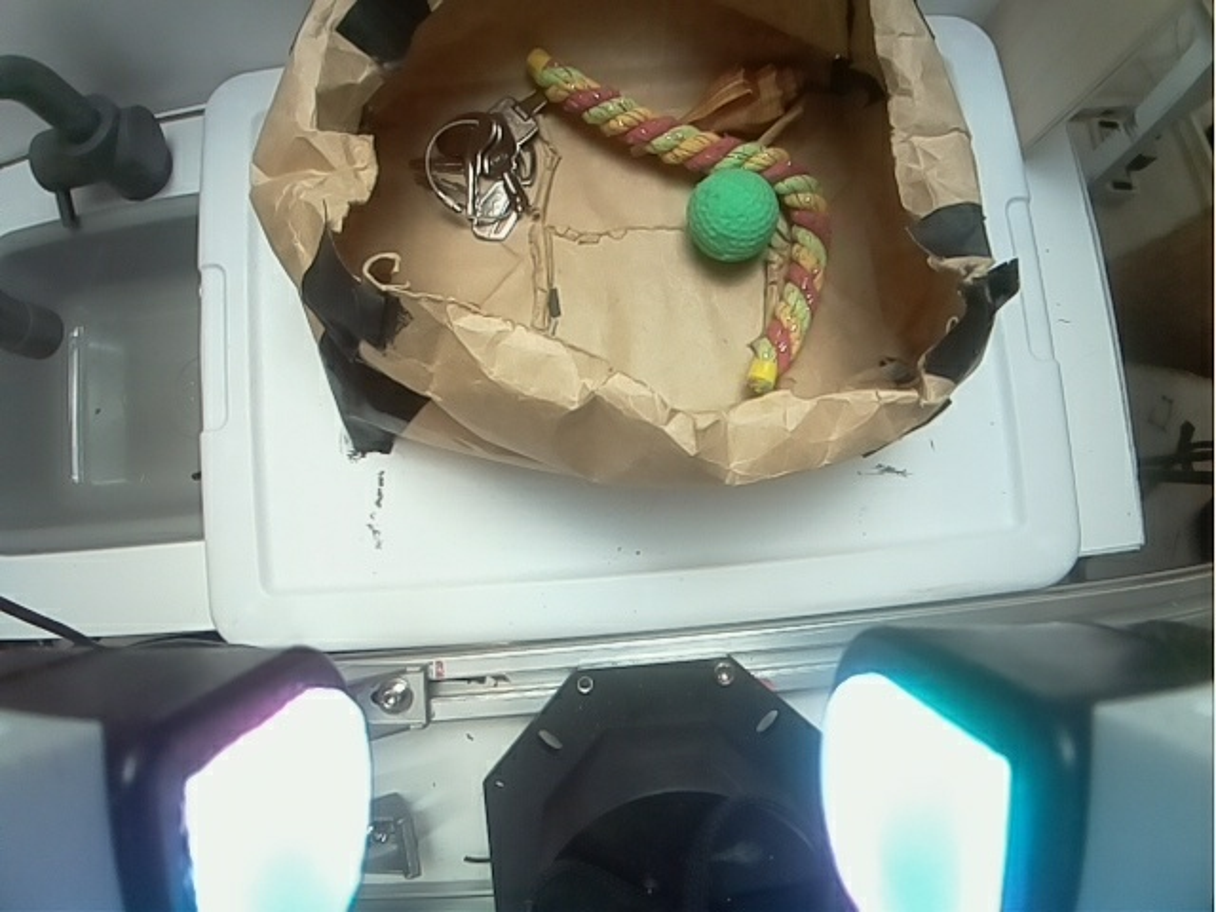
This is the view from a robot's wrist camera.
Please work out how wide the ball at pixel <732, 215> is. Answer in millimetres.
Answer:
44 millimetres.
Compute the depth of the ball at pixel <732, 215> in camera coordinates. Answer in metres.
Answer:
0.289 metres.
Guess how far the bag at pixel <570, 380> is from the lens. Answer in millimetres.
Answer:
202 millimetres.
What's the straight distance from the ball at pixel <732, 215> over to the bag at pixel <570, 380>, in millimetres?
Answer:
145 millimetres.
